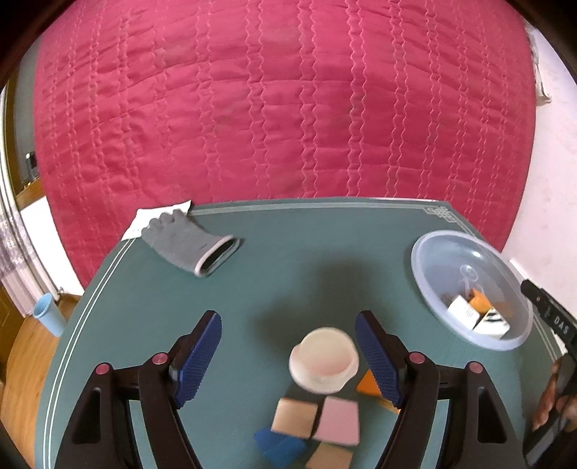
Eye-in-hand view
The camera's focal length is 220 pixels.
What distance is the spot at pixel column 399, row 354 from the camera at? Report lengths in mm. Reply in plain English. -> About 71 mm.
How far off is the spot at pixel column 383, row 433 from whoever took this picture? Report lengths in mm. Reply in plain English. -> About 128 mm from the camera.
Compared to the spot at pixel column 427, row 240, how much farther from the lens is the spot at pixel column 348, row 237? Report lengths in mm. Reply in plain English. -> Looks like 62 mm.
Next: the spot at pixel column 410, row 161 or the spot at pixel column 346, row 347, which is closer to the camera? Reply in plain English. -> the spot at pixel column 346, row 347
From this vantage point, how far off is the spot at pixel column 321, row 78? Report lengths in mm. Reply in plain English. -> Somewhere near 322 mm.
